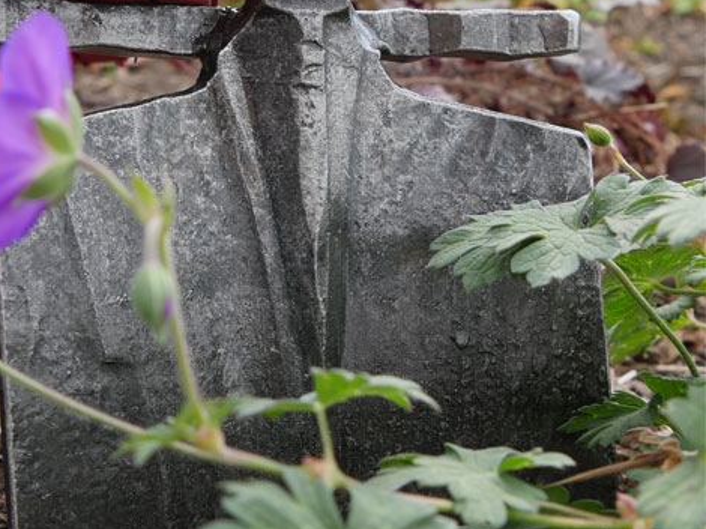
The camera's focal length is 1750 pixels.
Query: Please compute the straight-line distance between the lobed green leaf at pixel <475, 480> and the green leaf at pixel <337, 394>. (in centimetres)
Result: ~4.2 cm
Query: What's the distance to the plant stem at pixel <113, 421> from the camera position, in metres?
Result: ~0.400 m
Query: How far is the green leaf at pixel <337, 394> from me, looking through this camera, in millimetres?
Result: ~403 mm
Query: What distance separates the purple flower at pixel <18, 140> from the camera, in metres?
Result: ~0.371 m
